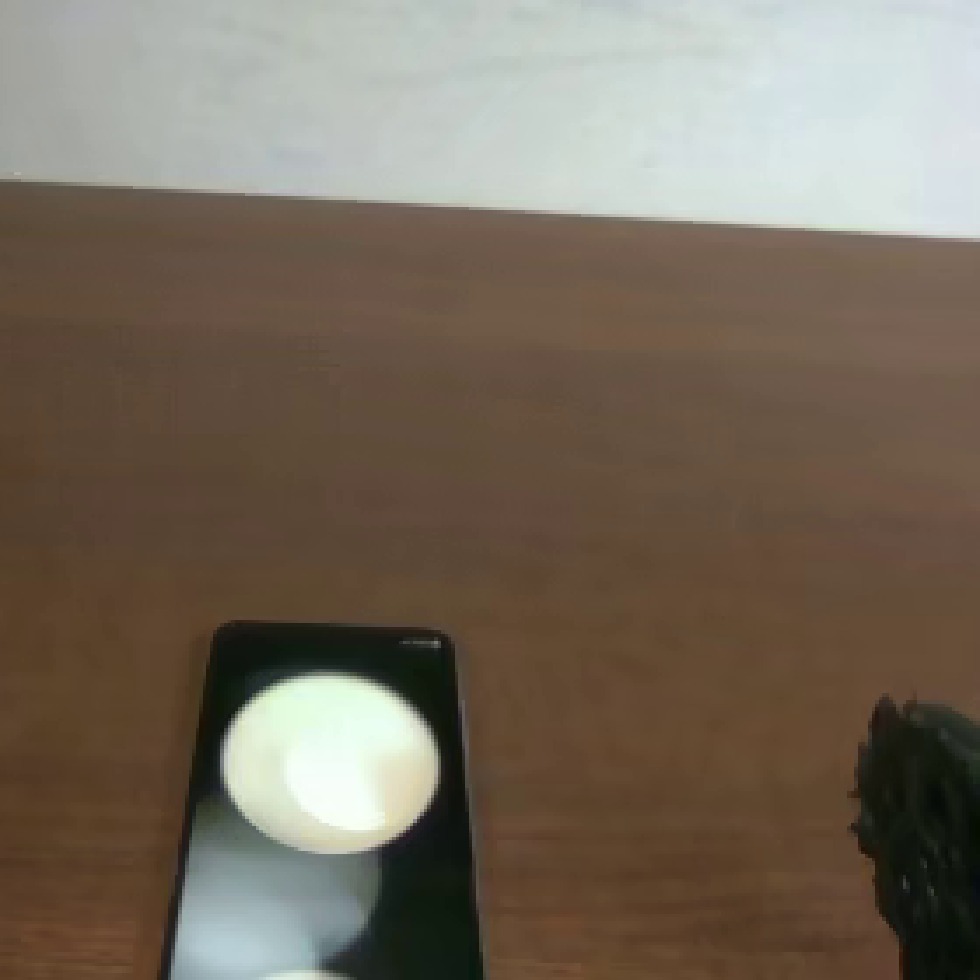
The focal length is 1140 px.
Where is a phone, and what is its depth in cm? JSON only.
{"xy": [323, 894], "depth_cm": 27.0}
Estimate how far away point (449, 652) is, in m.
0.337
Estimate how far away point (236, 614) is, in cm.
35.3
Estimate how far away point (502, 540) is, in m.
0.389
